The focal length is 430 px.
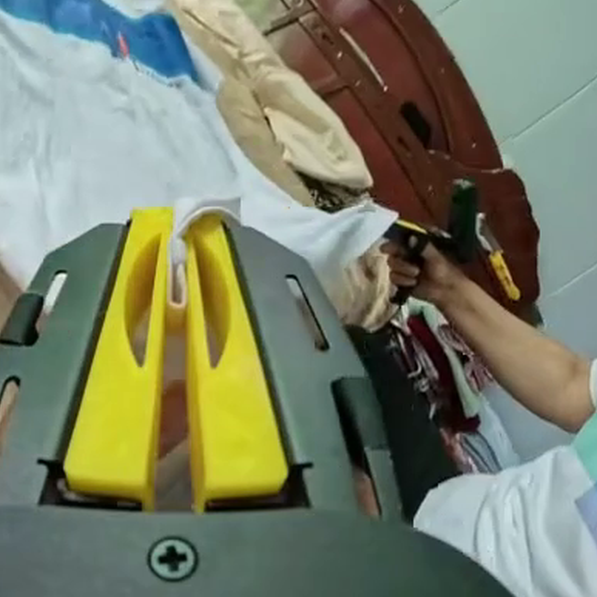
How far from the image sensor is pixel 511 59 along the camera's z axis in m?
1.880

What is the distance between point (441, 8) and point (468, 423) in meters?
1.946

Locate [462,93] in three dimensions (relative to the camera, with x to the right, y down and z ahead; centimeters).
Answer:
(82.0, -91.0, 188.6)

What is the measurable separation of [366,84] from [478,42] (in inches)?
27.56

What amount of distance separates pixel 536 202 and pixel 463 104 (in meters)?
0.577

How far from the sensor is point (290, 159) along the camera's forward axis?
1.286 metres

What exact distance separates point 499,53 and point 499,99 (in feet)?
0.791

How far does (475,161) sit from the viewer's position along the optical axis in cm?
190.6

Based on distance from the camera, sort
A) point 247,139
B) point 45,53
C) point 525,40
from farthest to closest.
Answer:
point 525,40 → point 247,139 → point 45,53

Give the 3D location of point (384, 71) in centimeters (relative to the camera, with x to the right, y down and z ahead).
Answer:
(46.4, -104.8, 192.3)

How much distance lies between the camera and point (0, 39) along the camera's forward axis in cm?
32.9

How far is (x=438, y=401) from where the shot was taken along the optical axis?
1.748 m

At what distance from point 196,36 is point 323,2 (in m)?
1.167

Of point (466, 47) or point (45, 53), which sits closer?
point (45, 53)

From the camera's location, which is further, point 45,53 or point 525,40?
point 525,40

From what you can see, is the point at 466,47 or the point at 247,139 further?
the point at 466,47

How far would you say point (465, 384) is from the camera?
169.3 cm

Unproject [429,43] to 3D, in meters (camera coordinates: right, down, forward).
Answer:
(0.707, -1.179, 1.887)

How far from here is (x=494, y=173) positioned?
1884 millimetres

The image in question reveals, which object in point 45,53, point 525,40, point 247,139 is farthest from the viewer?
point 525,40

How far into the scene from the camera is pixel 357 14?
6.305ft

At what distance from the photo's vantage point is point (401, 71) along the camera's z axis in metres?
1.914

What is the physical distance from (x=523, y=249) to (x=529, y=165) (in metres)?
0.411
